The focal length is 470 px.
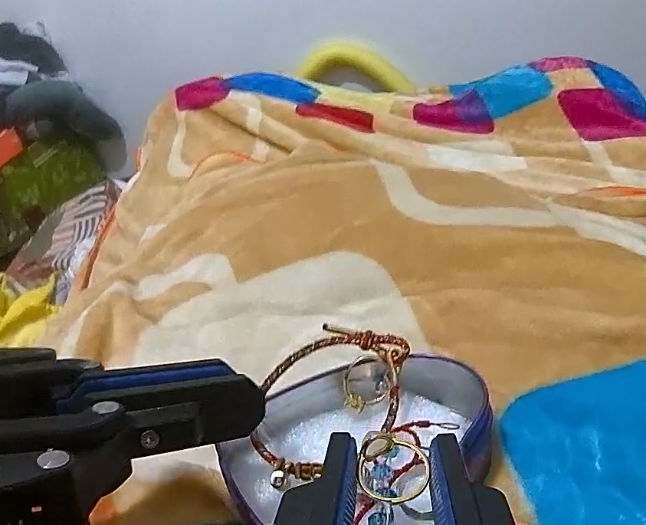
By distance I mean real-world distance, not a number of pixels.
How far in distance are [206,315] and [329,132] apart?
0.35 metres

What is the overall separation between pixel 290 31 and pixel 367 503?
142.0cm

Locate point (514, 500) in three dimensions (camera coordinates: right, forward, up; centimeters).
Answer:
(6.6, 14.0, -8.2)

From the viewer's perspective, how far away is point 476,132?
0.60 meters

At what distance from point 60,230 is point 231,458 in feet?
3.78

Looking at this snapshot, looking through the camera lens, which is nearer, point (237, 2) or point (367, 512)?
point (367, 512)

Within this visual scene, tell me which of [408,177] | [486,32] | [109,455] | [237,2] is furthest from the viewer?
[237,2]

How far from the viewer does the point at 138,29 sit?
1404mm

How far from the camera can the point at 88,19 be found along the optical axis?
55.28 inches

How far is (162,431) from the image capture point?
109 millimetres

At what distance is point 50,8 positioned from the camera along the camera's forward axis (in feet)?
4.56

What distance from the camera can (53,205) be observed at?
4.931 ft

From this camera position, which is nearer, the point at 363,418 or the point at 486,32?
the point at 363,418

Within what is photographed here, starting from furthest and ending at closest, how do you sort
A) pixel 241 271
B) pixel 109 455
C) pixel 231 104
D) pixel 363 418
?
pixel 231 104
pixel 241 271
pixel 363 418
pixel 109 455

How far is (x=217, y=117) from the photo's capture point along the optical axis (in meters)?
0.63

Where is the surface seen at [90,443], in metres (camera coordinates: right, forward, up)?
(-0.052, 0.090, -0.037)

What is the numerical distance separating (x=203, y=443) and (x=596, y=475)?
13.3 cm

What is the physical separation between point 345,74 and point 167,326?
1209 mm

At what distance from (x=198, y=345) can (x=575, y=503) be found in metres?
0.21

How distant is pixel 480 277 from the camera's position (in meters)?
0.25

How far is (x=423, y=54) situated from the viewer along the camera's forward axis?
1.26 meters

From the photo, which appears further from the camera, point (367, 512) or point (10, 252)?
point (10, 252)

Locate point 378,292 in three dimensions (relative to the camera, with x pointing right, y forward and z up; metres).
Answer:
(0.031, 0.263, -0.017)
